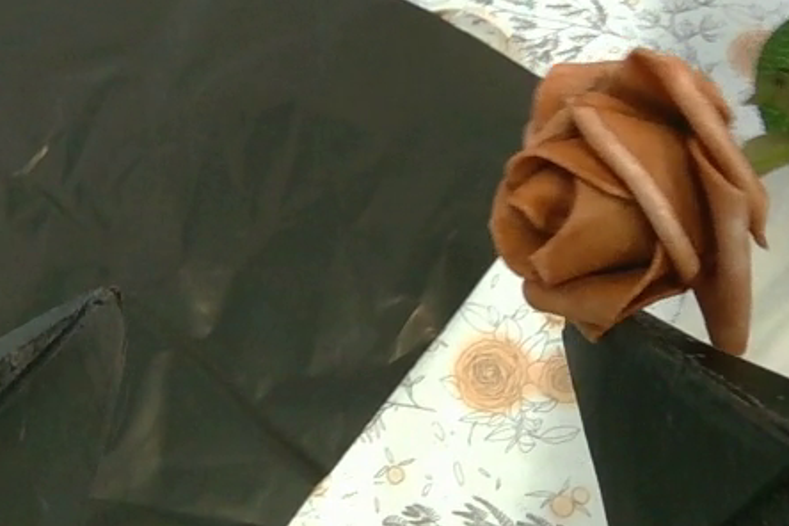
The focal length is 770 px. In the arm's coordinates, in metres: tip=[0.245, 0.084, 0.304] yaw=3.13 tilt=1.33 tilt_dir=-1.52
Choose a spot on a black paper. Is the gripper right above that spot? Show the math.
Black paper: pixel (153, 114)
Going straight down, the gripper lands at: (475, 473)
Offset right in the picture ≈ -0.214 m
Offset up in the picture ≈ 0.254 m
Picture right, in the arm's axes = (cos(yaw), sin(yaw)) = (cos(3.13), sin(3.13)) = (-1.000, 0.012)
Picture up, in the arm's axes = (-sin(yaw), cos(yaw)) = (-0.012, -1.000)
Move = offset right × picture right + offset up × picture up = -0.214 × (-1.000, 0.012) + 0.254 × (-0.012, -1.000) = (0.211, -0.257) m
New position = tip + move = (0.245, 0.084) + (0.211, -0.257) = (0.456, -0.173) m
Distance to move = √(0.211² + (-0.257)²) = 0.333 m
Lined up (within 0.02 m)? 0.333 ≥ 0.02, so no
